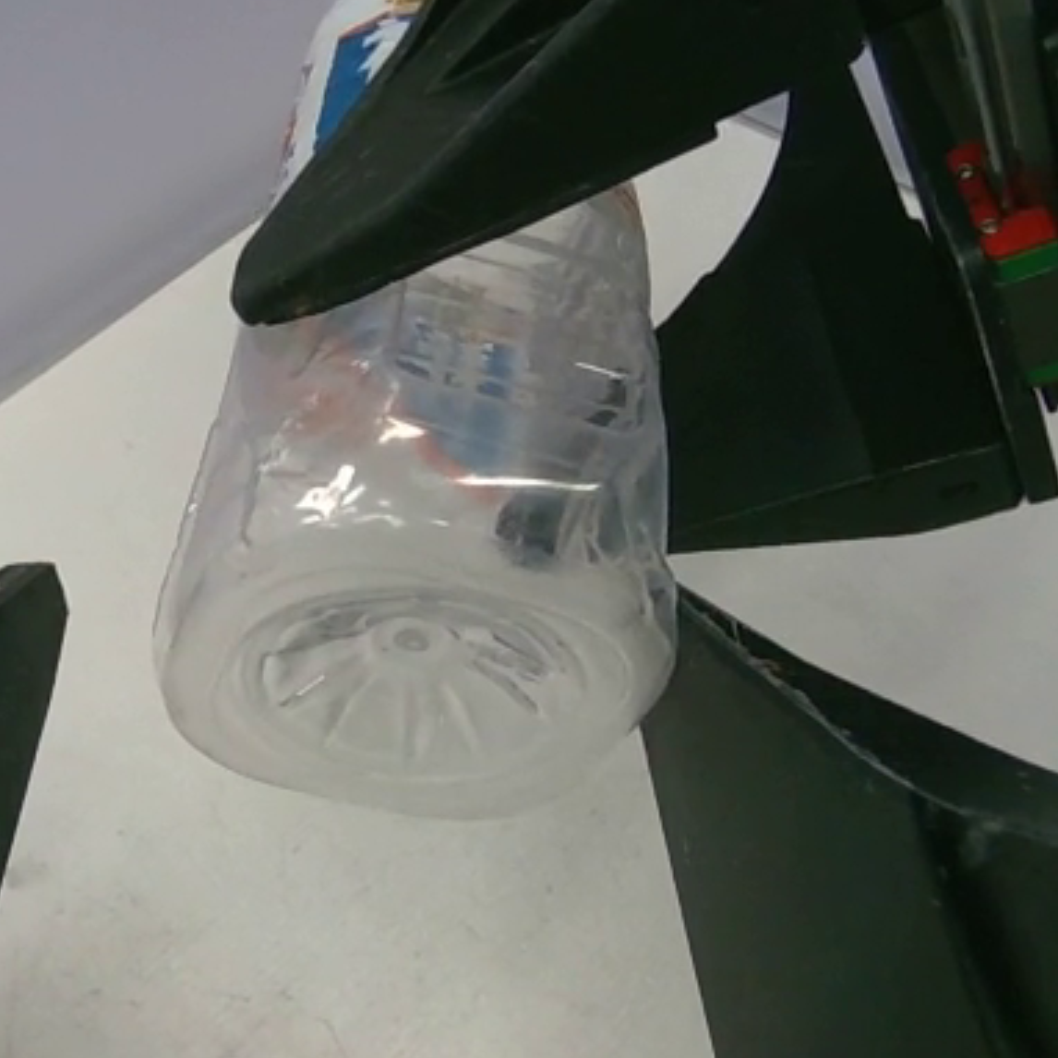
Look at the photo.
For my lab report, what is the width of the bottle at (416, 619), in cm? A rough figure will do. 6cm
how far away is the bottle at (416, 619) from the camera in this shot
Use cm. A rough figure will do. 12cm
